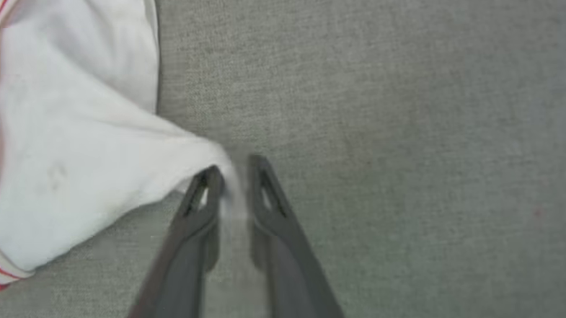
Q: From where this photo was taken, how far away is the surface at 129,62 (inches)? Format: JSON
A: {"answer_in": 6}
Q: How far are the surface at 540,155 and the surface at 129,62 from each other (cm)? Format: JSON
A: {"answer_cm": 17}
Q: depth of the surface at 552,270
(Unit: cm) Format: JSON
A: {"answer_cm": 15}
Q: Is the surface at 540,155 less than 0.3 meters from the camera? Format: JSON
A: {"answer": true}
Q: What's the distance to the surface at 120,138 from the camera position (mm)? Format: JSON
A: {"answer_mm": 124}
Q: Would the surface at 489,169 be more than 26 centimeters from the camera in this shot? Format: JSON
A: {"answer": false}
